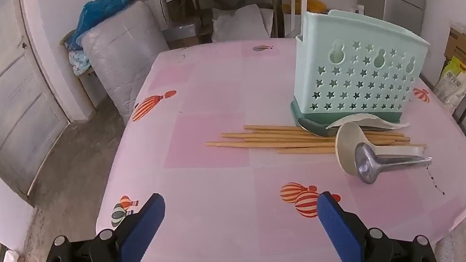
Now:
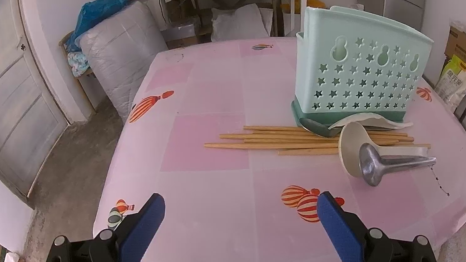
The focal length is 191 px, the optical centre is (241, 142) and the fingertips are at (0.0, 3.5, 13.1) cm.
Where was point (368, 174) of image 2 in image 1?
[364, 172]
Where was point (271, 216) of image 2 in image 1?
[271, 212]
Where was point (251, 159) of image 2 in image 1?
[251, 157]
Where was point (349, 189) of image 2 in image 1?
[346, 187]
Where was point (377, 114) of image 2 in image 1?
[373, 115]
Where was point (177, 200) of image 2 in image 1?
[179, 197]
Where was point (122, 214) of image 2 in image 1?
[126, 210]
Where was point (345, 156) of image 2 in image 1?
[341, 155]
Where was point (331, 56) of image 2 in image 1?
[328, 59]
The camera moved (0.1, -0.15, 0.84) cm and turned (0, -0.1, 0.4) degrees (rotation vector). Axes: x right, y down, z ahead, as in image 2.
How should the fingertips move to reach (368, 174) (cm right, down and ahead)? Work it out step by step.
In image 1: (364, 172)
Lens distortion: too large to triangulate
Estimated depth ≈ 15.0 cm
Right of the camera ≈ 12.0 cm
Down from the camera ≈ 3.0 cm
Offset = (right, down, depth) − fingertips = (12.0, 3.0, 15.0) − (0.0, 3.5, 13.1) = (12.0, -0.5, 1.9) cm
Between the fingers? no
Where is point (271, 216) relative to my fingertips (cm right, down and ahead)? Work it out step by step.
In image 1: (271, 212)
Lens distortion: small
Without the rotation = (271, 212) rotated by (0, 0.1, -0.4) degrees = (272, 212)
Parallax in y = 212 − 216 = -4 px, too small to triangulate
Estimated depth ≈ 15.6 cm
Right of the camera ≈ 2.6 cm
Down from the camera ≈ 6.4 cm
Offset = (right, down, depth) − fingertips = (2.6, 6.4, 15.6) − (0.0, 3.5, 13.1) = (2.6, 2.9, 2.5) cm
Between the fingers? no
